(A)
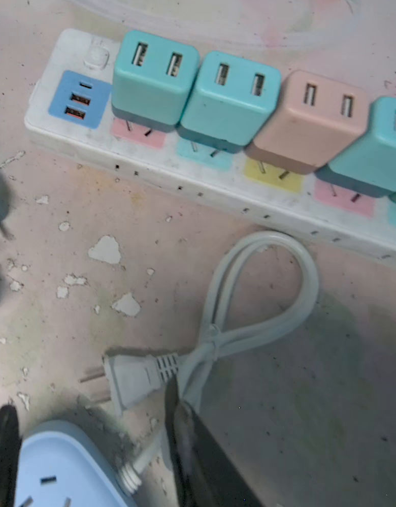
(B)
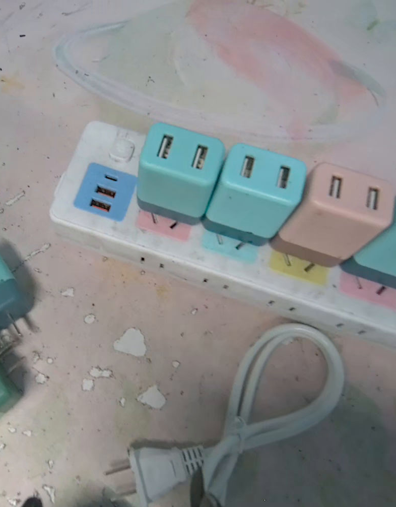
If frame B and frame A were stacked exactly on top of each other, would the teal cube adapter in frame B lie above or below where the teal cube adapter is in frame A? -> below
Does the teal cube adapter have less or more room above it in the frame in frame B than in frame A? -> more
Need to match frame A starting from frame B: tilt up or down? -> down
